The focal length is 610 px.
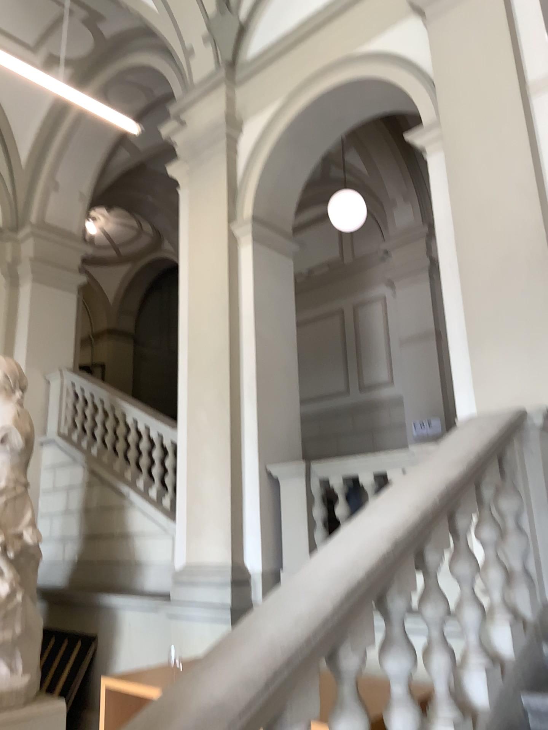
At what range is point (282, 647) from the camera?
4.69 ft

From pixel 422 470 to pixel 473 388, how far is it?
1511mm

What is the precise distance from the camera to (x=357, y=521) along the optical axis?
2016 mm

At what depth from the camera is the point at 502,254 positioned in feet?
12.0

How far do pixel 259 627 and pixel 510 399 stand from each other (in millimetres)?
2391

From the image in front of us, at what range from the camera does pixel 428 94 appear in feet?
14.4

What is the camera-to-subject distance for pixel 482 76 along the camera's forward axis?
13.0 feet

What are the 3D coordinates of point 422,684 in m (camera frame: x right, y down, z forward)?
(0.71, 1.56, 2.90)

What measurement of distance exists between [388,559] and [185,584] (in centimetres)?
318

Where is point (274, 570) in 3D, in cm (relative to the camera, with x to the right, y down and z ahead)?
(1, 168, 479)

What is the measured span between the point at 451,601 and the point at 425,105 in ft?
11.4

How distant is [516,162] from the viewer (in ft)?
12.2

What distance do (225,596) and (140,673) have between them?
1.45 meters

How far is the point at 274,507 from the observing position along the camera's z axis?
4.91 metres

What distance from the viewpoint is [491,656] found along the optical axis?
235cm

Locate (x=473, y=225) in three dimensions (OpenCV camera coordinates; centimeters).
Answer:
(126, -83, 384)

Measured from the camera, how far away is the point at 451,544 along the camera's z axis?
2.38m
